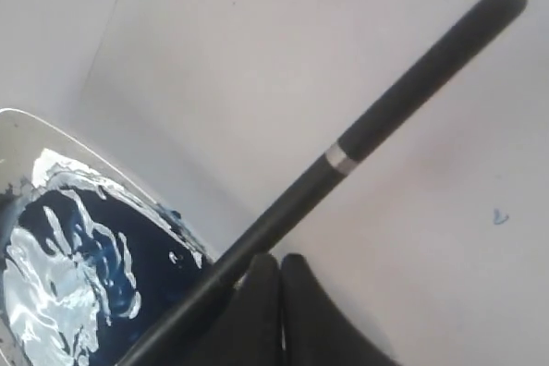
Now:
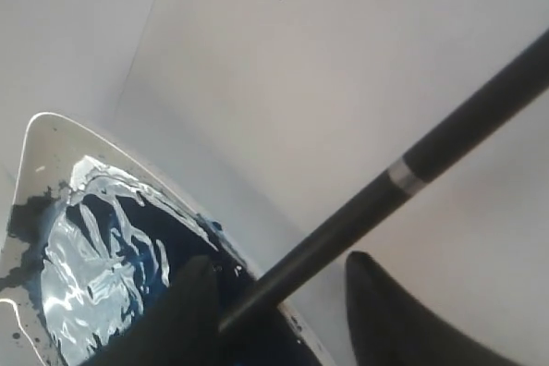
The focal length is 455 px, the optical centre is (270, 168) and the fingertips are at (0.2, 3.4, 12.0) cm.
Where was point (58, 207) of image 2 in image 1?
[20, 204]
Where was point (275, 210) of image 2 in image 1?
[232, 198]
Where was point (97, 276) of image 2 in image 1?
[60, 273]
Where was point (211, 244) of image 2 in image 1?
[171, 233]
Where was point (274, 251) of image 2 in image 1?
[231, 233]
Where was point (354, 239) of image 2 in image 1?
[299, 218]
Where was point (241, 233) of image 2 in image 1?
[200, 222]
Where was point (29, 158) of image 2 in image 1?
out of view
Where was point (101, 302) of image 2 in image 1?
[65, 299]
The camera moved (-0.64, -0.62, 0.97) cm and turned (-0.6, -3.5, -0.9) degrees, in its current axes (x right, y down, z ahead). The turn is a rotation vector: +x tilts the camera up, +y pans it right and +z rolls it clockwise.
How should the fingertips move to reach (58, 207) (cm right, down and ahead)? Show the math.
In image 1: (20, 204)
Lens distortion: small
Corrected for the turn = (20, 204) rotated by (0.6, 3.5, 0.9) degrees = (55, 195)
Disparity in y = 195 − 207 = -12 px
Pixels from centre = 195 − 168 = 27 px
Depth = (focal length × move down − pixels from centre × move ahead) / disparity = (455 × (-0.62) − 27 × 0.97) / (-12) = (-282.1 − 26.19) / (-12) = -308.29 / (-12) = 25.7 cm
Right of the camera = (x − centre x) × depth / focal length = (58 − 270) × 25.7 / 455 = -12.0 cm
Down from the camera = (y − centre y) × depth / focal length = (207 − 168) × 25.7 / 455 = 2.2 cm
From the fingertips = (right, down, depth) − fingertips = (-12.0, 2.2, 25.7) − (0.2, 3.4, 12.0) = (-12.2, -1.2, 13.7) cm
Between the fingers? no
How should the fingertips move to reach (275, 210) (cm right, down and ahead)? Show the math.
In image 1: (232, 198)
Lens distortion: small
Corrected for the turn = (232, 198) rotated by (0.6, 3.5, 0.9) degrees = (259, 193)
Disparity in y = 193 − 210 = -17 px
Pixels from centre = 193 − 168 = 25 px
Depth = (focal length × move down − pixels from centre × move ahead) / disparity = (455 × (-0.62) − 25 × 0.97) / (-17) = (-282.1 − 24.25) / (-17) = -306.35 / (-17) = 18.0 cm
Right of the camera = (x − centre x) × depth / focal length = (275 − 270) × 18.0 / 455 = 0.2 cm
Down from the camera = (y − centre y) × depth / focal length = (210 − 168) × 18.0 / 455 = 1.7 cm
From the fingertips = (right, down, depth) − fingertips = (0.2, 1.7, 18.0) − (0.2, 3.4, 12.0) = (0.0, -1.7, 6.0) cm
Between the fingers? no
